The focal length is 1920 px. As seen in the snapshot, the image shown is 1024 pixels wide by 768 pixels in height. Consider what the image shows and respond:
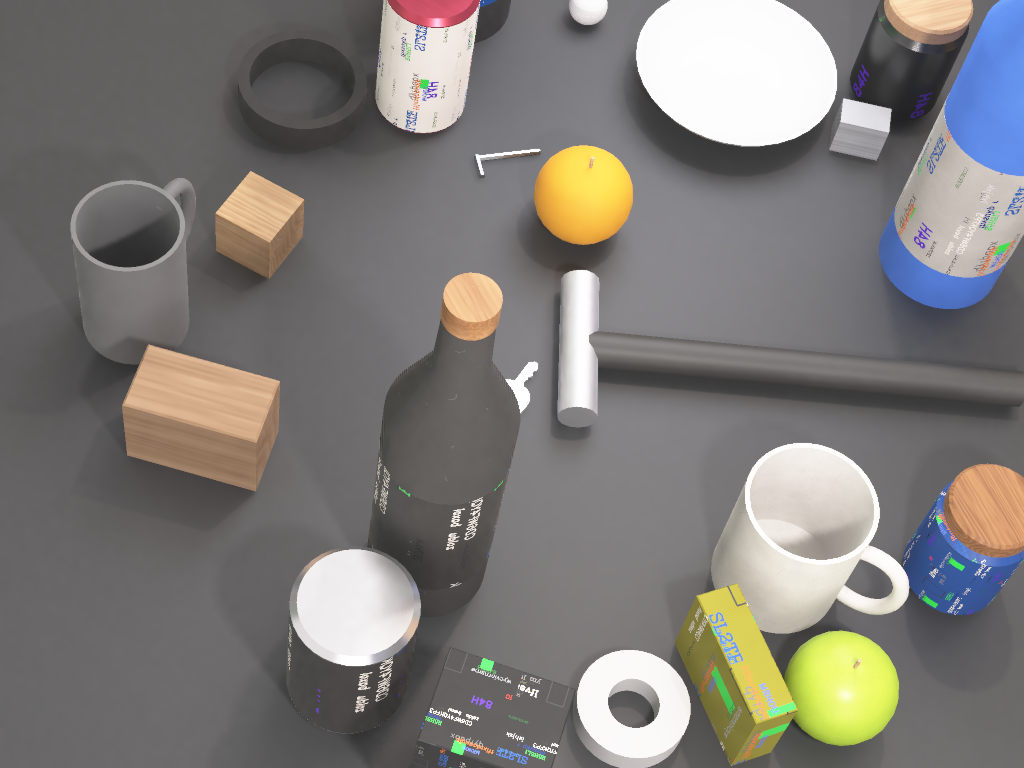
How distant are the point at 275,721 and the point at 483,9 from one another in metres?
0.564

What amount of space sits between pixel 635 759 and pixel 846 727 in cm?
12.7

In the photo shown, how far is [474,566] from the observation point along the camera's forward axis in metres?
1.161

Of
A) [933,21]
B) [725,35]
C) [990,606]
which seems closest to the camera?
[990,606]

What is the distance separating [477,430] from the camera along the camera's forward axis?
102.9 cm

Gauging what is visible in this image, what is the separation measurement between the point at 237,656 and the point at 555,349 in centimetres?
30.9

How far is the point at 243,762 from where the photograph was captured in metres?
1.137

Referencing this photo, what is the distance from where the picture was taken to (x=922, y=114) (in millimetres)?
1455

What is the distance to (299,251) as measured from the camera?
4.374 feet

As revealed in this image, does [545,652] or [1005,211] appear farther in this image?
[1005,211]

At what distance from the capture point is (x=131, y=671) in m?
1.158

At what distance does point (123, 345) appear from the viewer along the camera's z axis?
1.251 meters

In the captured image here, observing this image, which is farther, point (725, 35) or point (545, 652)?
point (725, 35)

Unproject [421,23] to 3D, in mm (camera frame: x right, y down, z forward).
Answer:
(-61, -244, 1298)

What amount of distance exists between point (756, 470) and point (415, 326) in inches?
10.81

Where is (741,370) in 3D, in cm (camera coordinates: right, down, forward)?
(15.5, -0.9, 130.1)

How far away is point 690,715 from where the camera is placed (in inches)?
46.69
